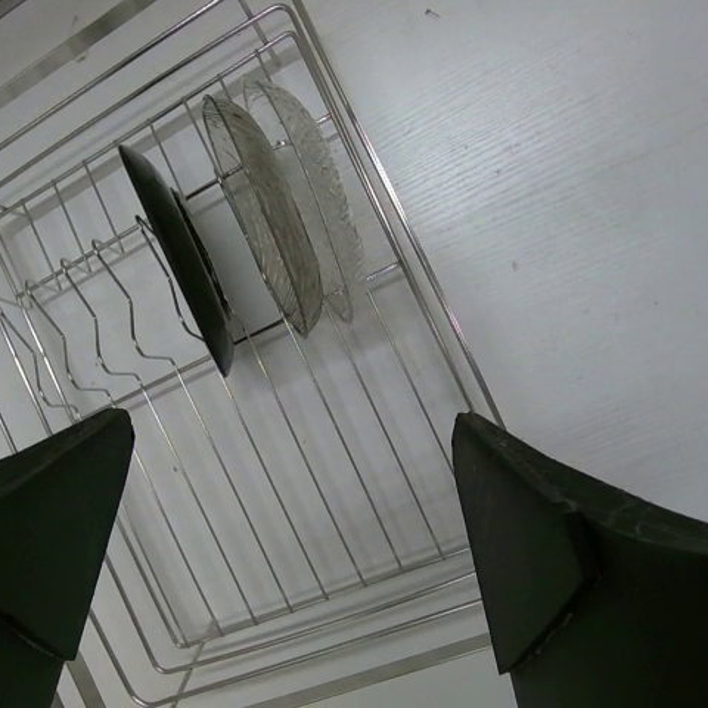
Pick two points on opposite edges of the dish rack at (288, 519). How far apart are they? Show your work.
Real size ~ 47.2 cm
Edges: (75, 92), (335, 651)
Size in the image = sqrt((335 - 75)**2 + (651 - 92)**2) = 617 px
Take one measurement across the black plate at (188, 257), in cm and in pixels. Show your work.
Real size ~ 12.4 cm
Edges: (139, 154), (232, 356)
Size in the image = sqrt((232 - 139)**2 + (356 - 154)**2) = 222 px
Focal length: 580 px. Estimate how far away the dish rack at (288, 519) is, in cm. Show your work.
Distance = focal length * real size / size in the image = 580 * 47.2 / 617 = 44.4 cm
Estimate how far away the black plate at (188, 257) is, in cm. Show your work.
Distance = focal length * real size / size in the image = 580 * 12.4 / 222 = 32.4 cm
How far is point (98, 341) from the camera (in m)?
0.460
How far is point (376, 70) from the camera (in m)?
0.393
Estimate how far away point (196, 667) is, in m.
0.460
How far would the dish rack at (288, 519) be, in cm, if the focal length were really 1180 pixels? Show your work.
Distance = focal length * real size / size in the image = 1180 * 47.2 / 617 = 90.3 cm
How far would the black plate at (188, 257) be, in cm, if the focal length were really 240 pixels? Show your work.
Distance = focal length * real size / size in the image = 240 * 12.4 / 222 = 13.4 cm
